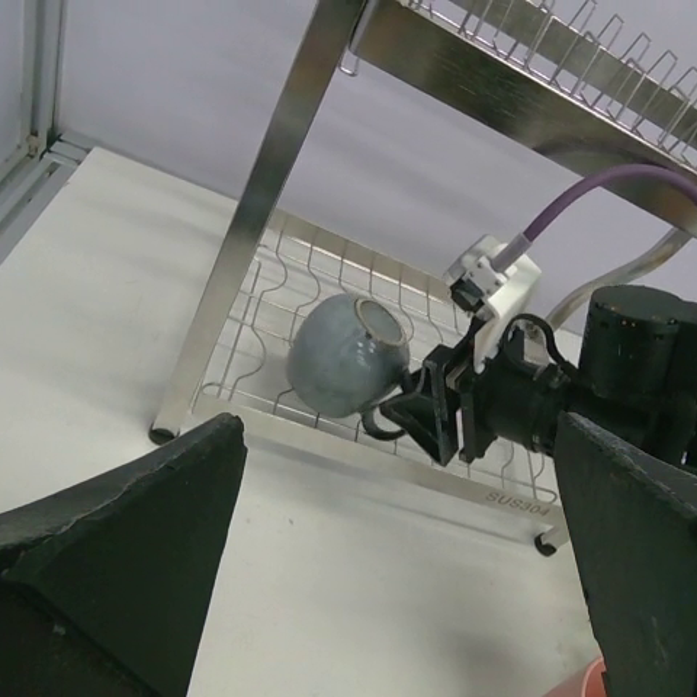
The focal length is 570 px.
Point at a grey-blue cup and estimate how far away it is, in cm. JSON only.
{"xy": [350, 355], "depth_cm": 46.0}
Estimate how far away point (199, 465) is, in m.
0.117
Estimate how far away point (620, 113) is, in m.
0.542
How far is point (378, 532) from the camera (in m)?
0.501
